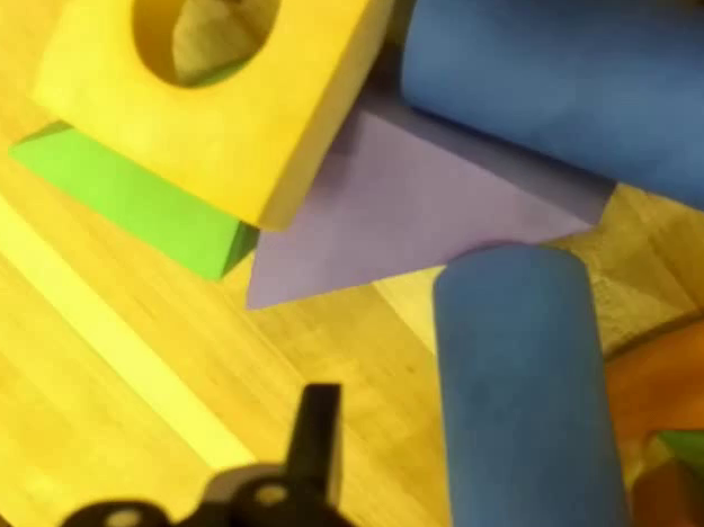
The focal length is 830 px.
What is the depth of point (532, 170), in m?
0.18
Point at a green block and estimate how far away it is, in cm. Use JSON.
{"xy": [192, 231], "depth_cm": 22.4}
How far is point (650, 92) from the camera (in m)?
0.16
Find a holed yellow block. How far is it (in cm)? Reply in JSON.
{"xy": [231, 137], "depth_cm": 17.4}
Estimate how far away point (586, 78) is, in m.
0.16
